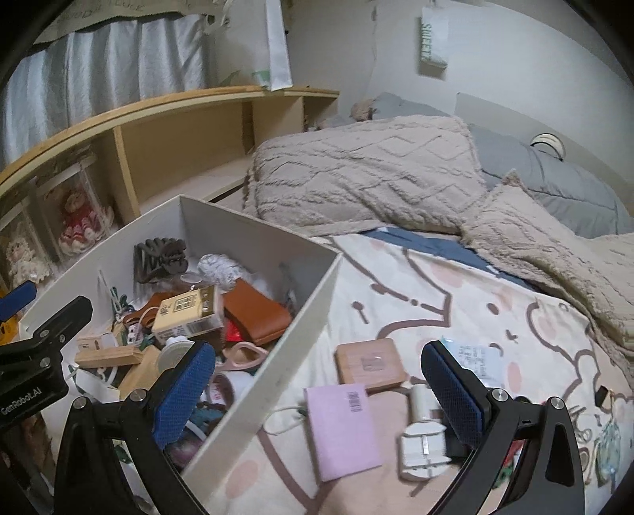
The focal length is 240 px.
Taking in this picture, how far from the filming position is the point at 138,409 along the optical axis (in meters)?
0.054

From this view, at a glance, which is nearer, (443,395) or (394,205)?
(443,395)

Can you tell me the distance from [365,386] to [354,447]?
72 mm

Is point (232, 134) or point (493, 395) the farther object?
point (232, 134)

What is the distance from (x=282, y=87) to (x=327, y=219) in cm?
50.1

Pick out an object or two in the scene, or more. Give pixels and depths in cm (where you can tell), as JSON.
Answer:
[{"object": "white box", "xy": [293, 329], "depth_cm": 17.6}, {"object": "small packet", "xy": [476, 355], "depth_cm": 26.3}, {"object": "cream carton", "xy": [186, 315], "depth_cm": 20.7}, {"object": "wooden square block", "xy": [371, 365], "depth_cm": 26.3}, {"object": "grey duvet", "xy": [563, 186]}, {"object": "brown wallet", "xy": [258, 317], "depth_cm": 23.4}]

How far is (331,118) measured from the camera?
71.4 cm

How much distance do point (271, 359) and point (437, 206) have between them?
523mm

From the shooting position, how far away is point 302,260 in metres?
0.274

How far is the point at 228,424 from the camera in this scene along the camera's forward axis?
0.120 meters

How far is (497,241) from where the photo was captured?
0.415 metres

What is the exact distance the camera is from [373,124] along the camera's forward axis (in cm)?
60.1

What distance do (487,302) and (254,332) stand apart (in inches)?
14.29

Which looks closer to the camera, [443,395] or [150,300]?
[443,395]

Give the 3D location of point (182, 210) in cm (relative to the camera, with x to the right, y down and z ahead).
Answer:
(-20.8, -9.5, 32.3)

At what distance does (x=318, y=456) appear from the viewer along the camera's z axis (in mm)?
172

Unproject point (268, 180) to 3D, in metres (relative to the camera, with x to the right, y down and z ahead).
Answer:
(-0.103, -0.191, 0.474)

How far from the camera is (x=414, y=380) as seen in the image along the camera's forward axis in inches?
10.09
